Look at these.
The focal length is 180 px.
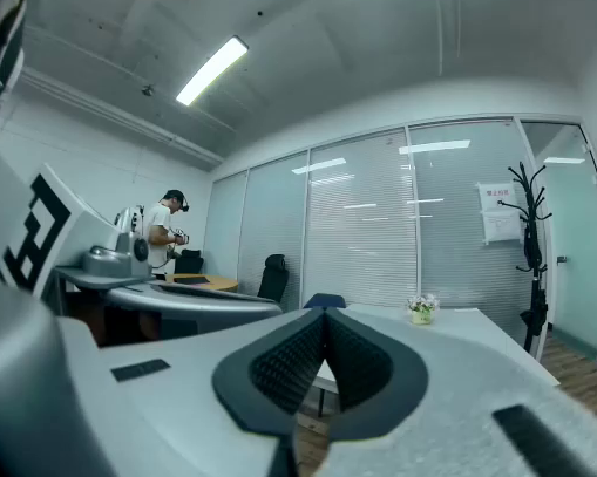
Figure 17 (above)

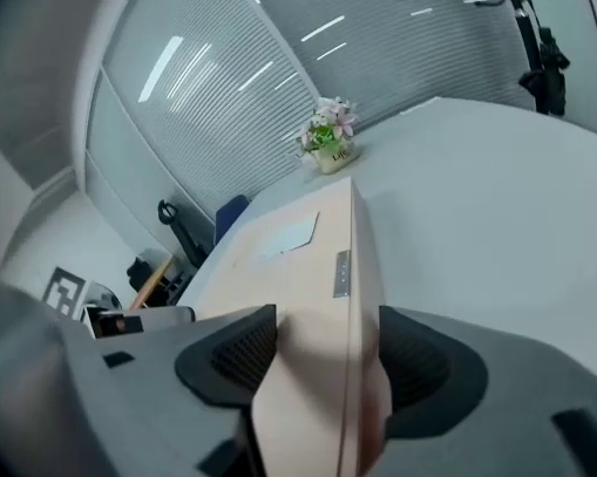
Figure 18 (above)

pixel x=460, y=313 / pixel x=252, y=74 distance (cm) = 97
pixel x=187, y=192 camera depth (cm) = 114
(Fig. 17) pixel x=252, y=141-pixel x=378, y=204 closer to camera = pixel x=378, y=204
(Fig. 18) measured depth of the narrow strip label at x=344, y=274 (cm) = 11
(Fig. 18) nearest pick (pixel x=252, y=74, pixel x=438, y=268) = pixel x=438, y=268
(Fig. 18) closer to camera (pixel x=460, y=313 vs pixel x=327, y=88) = pixel x=460, y=313
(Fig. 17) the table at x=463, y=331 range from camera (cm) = 62
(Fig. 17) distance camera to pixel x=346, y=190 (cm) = 158
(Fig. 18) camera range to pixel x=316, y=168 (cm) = 61
